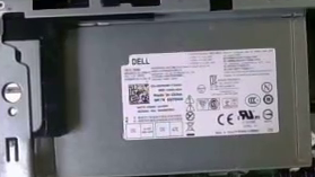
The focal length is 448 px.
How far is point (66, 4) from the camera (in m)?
0.21
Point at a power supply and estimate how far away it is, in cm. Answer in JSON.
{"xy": [176, 109], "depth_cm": 22.3}
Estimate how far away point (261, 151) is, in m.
0.22
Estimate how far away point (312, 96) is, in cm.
37.4
